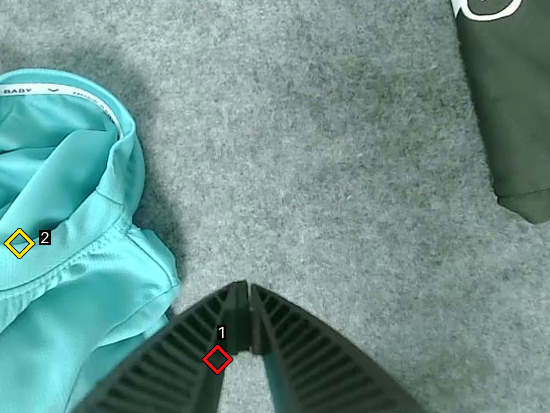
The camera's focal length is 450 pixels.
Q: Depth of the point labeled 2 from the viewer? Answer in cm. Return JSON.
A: {"value_cm": 18.6}
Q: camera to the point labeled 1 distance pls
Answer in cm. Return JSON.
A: {"value_cm": 10.8}
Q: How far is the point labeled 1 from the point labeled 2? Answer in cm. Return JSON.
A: {"value_cm": 12.1}
